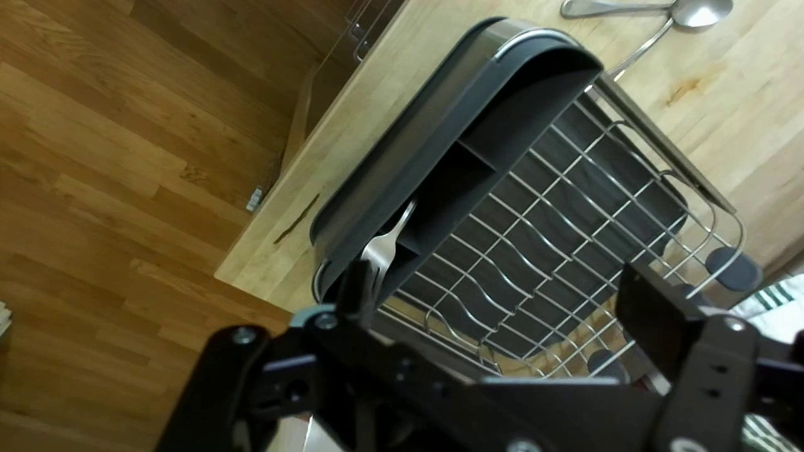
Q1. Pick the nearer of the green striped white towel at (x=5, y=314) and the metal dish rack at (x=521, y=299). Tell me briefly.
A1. the metal dish rack

